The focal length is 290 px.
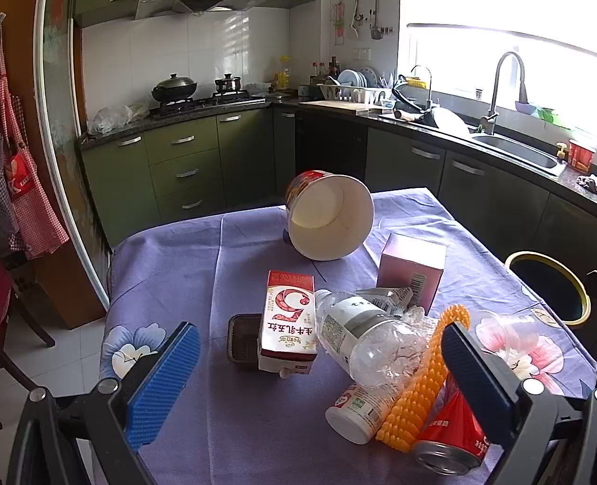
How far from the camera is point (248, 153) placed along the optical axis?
1876mm

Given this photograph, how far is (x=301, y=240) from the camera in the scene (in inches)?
17.15

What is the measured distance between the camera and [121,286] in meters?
0.392

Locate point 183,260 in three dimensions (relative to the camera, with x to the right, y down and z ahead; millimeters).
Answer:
(-188, 30, 451)

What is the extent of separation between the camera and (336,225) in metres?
0.457

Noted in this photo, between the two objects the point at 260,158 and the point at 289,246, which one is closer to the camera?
the point at 289,246

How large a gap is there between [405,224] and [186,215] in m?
1.609

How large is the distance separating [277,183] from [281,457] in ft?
6.479

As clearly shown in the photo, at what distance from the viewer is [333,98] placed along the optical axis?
1.618 metres

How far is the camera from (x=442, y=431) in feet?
0.542

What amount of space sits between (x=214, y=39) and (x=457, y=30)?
169.2cm

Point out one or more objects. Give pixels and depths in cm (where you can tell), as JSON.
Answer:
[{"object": "red can", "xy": [450, 436], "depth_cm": 15.8}, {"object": "clear plastic bottle", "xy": [365, 337]}, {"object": "tipped paper bowl", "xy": [330, 216], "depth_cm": 45.4}, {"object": "pink box", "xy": [410, 266], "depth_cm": 31.8}, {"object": "purple flowered tablecloth", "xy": [181, 266], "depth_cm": 44.1}, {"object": "red-and-white carton", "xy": [287, 320], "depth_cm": 27.6}]

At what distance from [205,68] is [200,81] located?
110mm

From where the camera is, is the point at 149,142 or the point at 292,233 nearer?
the point at 292,233

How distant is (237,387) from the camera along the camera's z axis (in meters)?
0.271

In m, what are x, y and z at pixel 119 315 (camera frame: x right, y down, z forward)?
(-0.255, 0.101, 0.346)

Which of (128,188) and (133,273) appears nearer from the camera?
(133,273)

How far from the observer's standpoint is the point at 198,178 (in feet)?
5.795
